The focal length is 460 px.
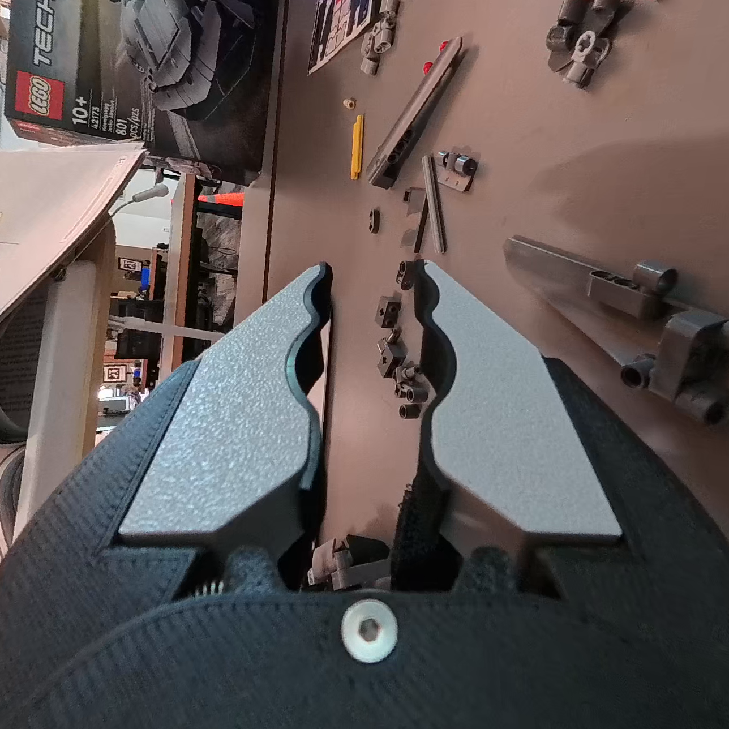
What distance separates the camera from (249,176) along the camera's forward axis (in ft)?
1.881

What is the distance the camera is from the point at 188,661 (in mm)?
51

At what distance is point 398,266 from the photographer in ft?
0.836

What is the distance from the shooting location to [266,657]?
0.168 ft

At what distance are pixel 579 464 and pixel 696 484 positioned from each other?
71 millimetres

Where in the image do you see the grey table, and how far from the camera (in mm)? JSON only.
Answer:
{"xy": [712, 153], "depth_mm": 112}

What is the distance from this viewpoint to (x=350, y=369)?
30.7 centimetres

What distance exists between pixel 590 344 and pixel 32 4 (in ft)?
1.986

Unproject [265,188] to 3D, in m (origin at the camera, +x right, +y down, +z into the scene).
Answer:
(-0.120, -0.217, 0.535)

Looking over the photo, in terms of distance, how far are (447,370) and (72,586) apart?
68 mm

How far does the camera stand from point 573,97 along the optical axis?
150 millimetres

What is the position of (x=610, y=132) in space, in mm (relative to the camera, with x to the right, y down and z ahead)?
(79, -76, 137)

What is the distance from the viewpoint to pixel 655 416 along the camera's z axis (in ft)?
0.422

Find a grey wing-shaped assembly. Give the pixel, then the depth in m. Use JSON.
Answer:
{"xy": [677, 330], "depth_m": 0.108}

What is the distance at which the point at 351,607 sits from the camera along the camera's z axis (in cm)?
5.5

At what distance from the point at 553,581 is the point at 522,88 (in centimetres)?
18.1
